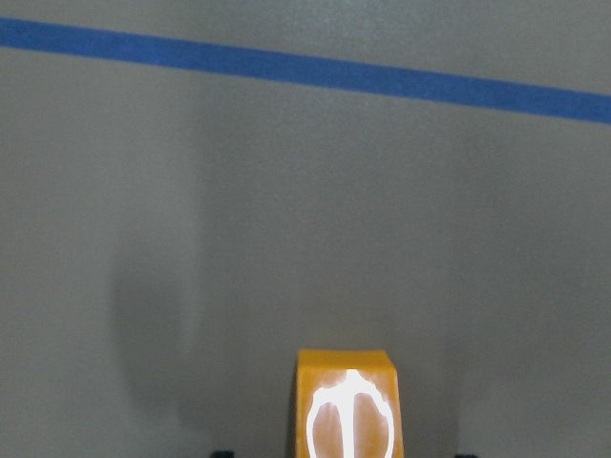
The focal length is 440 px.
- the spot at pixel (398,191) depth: 155 millimeters
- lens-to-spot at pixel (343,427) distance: 130 millimeters
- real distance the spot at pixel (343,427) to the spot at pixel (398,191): 79 millimeters
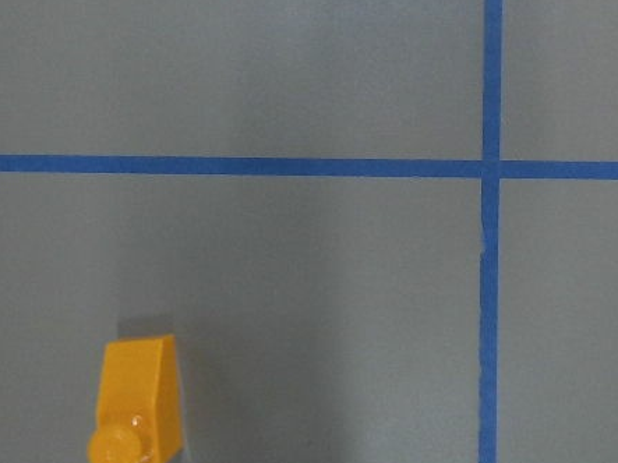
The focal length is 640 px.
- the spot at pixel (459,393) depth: 350 millimeters
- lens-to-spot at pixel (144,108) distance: 370 millimeters
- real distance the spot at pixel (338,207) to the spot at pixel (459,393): 122 millimeters
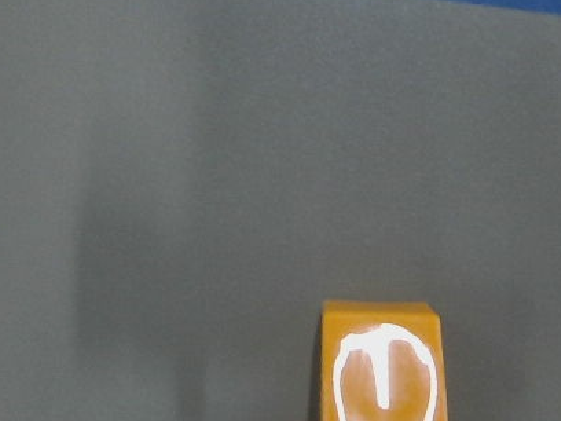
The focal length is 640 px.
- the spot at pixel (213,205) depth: 189 millimeters
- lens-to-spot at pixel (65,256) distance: 192 millimeters
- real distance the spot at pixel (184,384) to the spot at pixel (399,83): 109 millimeters
